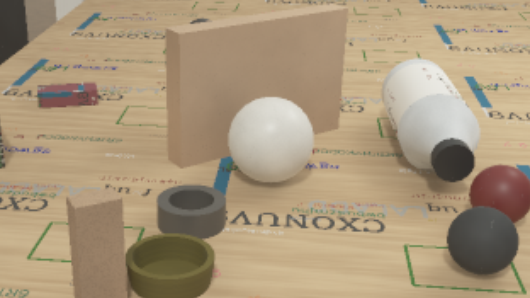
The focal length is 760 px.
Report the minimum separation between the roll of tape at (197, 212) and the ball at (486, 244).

14.9 cm.

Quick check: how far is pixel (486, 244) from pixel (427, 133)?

14.8 cm.

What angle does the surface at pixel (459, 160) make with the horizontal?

90°.

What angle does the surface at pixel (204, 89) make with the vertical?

0°.

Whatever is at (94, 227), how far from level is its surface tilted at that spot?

90°.

